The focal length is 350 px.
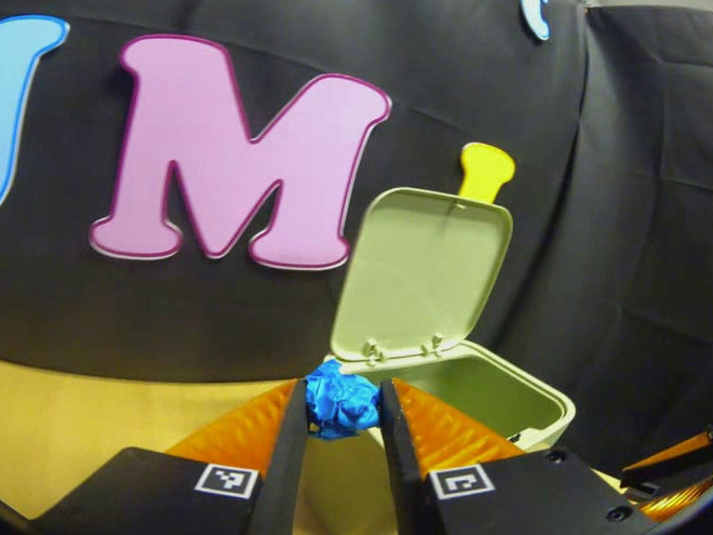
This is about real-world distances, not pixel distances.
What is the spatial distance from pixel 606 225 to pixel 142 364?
1045mm

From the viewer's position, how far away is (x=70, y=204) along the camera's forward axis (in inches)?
11.83

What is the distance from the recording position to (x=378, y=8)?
36.2cm

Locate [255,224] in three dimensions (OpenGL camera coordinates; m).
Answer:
(-0.132, 0.063, -0.435)

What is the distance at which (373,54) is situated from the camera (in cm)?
39.6

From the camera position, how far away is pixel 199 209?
0.385 m

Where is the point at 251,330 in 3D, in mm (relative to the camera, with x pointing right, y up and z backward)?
(-163, -114, -517)

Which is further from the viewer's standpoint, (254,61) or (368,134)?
(368,134)

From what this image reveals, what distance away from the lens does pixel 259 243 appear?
1.464ft

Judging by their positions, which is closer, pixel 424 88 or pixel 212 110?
pixel 212 110

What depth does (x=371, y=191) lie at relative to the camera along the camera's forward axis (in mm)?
495

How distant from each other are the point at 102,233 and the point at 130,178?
0.086m

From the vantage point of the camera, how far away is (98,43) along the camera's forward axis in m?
0.225

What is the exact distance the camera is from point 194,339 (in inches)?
18.83

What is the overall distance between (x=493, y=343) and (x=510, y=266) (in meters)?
0.277

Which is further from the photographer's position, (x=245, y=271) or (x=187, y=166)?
(x=245, y=271)

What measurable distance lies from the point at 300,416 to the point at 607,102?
1.080 m

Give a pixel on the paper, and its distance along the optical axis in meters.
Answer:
[341,403], 0.129 meters
